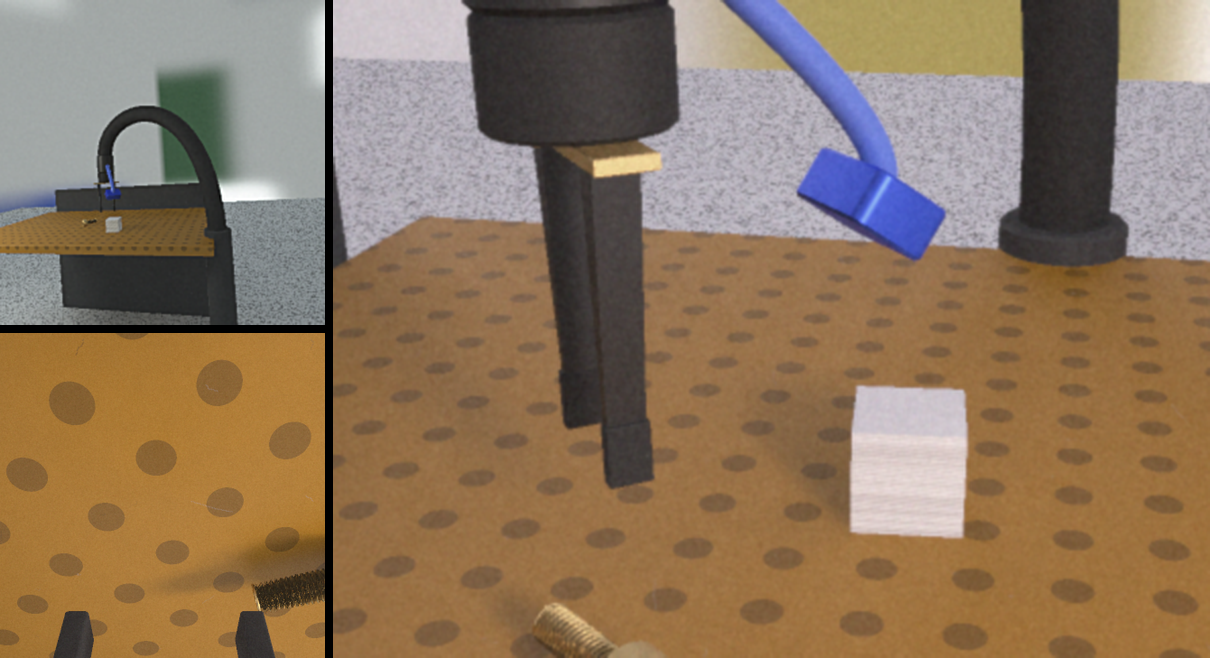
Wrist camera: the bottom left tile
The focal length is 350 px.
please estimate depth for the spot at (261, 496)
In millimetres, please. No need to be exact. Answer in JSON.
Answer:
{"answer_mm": 158}
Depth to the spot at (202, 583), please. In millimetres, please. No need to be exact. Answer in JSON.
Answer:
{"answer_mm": 192}
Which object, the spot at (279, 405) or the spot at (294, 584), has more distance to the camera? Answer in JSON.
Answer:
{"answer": "spot at (294, 584)"}
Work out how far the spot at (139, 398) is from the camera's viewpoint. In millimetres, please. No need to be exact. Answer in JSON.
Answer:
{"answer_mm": 131}
